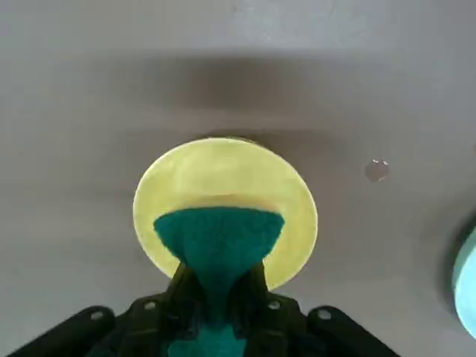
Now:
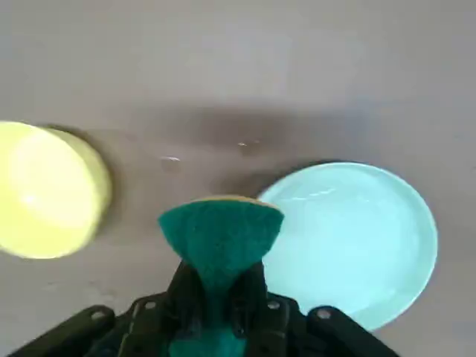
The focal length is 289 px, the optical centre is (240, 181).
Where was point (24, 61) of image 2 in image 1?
[197, 49]
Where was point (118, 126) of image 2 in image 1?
[315, 125]
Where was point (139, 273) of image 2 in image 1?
[314, 292]
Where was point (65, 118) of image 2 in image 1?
[244, 120]
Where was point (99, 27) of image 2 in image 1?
out of view
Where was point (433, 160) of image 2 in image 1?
out of view
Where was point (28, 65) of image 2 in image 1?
[202, 53]
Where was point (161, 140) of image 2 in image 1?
[370, 140]
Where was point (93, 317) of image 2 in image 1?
on the gripper
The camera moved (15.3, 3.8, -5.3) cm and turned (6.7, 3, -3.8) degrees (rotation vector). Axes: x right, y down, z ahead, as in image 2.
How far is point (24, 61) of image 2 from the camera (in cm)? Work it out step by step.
Same point in image 1: (197, 49)
Lens distortion: small
Corrected for the turn = (197, 49) rotated by (-6.7, -3, 3.8) degrees = (191, 84)
Disparity in x = 191 − 24 = 167 px
Pixels from centre = 191 − 240 = -49 px
Depth = (focal length × move right − pixels from centre × move ahead) / disparity = (289 × 15.3 − (-49) × (-5.3)) / 167 = (4421.7 − 259.7) / 167 = 4162 / 167 = 24.9 cm
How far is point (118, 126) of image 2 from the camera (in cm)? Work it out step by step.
Same point in image 1: (315, 125)
Lens distortion: small
Corrected for the turn = (315, 125) rotated by (-6.7, -3, 3.8) degrees = (300, 164)
Disparity in x = 300 − 118 = 182 px
Pixels from centre = 300 − 240 = 60 px
Depth = (focal length × move right − pixels from centre × move ahead) / disparity = (289 × 15.3 − 60 × (-5.3)) / 182 = (4421.7 − (-318)) / 182 = 4739.7 / 182 = 26.0 cm
